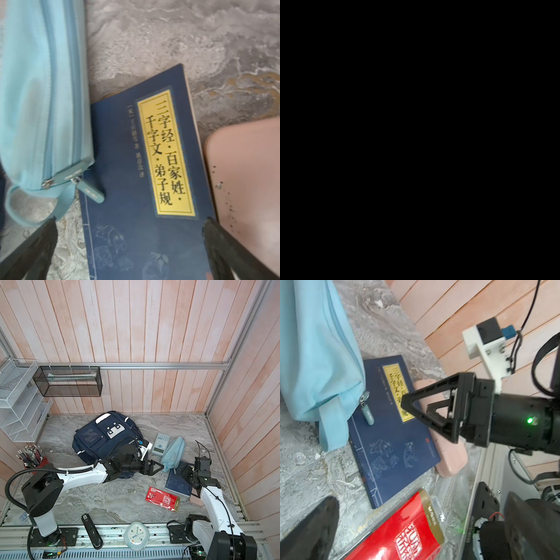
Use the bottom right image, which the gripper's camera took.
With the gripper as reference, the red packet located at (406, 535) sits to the left.
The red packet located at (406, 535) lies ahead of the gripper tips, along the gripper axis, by 82mm.
